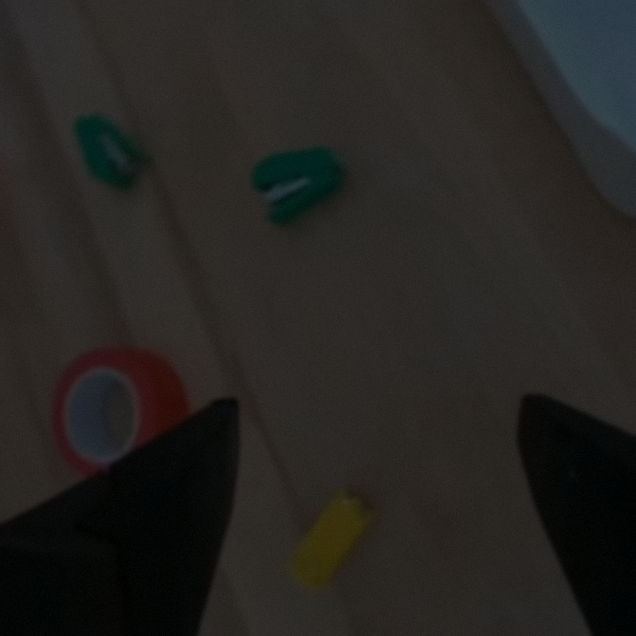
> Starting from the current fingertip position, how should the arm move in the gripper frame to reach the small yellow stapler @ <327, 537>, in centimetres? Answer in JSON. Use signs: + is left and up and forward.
{"left_cm": 0.8, "up_cm": -10.4, "forward_cm": 8.6}
